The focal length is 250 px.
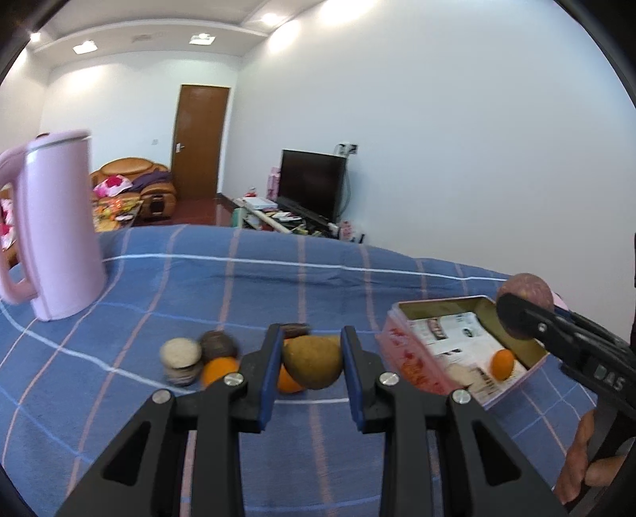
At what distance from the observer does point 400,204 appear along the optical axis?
1.294 meters

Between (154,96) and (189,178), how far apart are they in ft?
5.425

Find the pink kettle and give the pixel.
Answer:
(55, 226)

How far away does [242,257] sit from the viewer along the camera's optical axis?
0.299 m

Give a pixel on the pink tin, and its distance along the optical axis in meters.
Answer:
[413, 364], 0.205 meters

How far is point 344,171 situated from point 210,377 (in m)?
1.506

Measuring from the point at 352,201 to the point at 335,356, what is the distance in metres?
1.595

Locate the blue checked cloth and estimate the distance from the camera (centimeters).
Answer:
(278, 286), 29.4 centimeters

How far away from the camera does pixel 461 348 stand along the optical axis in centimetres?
26.2

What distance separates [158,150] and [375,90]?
345.4 centimetres

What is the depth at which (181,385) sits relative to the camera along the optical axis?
166 mm

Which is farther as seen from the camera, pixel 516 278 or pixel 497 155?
pixel 497 155

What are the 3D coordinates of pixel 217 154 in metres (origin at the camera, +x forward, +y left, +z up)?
(3.661, 1.633, 2.054)

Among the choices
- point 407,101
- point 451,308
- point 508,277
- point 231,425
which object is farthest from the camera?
point 407,101

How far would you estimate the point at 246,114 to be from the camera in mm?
2859

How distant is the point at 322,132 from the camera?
1.723 m

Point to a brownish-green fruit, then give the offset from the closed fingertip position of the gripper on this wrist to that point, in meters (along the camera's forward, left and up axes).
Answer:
(313, 361), offset (-0.029, -0.001, -0.004)

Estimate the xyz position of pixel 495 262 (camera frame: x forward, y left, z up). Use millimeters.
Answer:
(888, -856, 45)

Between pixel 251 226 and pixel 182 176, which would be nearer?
pixel 251 226

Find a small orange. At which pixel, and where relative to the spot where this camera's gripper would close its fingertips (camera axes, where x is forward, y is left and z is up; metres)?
(501,364), offset (0.073, -0.223, -0.073)

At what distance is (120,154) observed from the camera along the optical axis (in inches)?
101.94

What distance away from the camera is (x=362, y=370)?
0.084 m
